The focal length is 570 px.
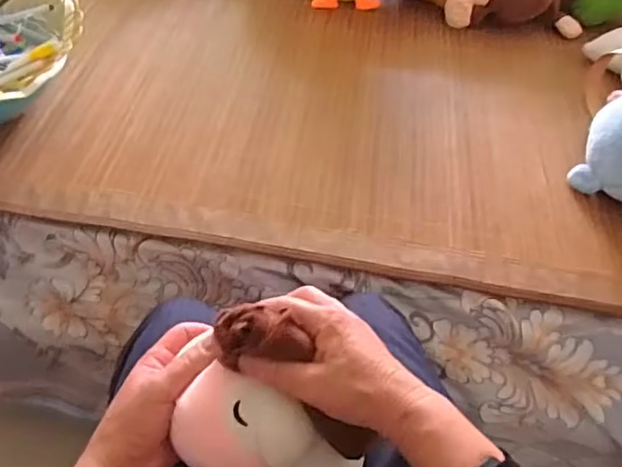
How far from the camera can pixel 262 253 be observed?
674 millimetres

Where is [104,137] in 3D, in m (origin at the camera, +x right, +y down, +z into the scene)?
(-0.279, -0.131, 0.761)

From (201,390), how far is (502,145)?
58.5 centimetres

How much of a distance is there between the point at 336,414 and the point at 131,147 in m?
0.501

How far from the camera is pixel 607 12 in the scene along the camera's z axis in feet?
3.478

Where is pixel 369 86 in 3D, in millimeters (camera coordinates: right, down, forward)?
(90, -229, 874)

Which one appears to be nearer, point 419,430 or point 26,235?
point 419,430

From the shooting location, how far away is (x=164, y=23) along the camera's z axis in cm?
95.6

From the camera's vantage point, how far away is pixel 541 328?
0.679 meters

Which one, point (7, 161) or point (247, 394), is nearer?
point (247, 394)

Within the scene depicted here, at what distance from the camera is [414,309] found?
69.6 centimetres

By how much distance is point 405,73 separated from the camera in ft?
2.993

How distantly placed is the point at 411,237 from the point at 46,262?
442 millimetres

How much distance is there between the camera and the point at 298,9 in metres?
1.004

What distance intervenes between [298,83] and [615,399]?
58.8cm

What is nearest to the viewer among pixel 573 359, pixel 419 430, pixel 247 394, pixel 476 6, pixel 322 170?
pixel 419 430

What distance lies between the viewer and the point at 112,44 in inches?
35.24

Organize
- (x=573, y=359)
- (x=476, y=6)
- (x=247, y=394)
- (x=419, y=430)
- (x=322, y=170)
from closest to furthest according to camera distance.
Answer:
(x=419, y=430), (x=247, y=394), (x=573, y=359), (x=322, y=170), (x=476, y=6)

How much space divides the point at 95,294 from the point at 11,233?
122mm

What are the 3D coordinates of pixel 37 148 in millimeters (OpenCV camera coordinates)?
(-355, -111, 734)

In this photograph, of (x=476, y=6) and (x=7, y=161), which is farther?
(x=476, y=6)

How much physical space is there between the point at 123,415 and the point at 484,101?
703mm

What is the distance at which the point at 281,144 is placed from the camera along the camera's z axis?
78.0 centimetres
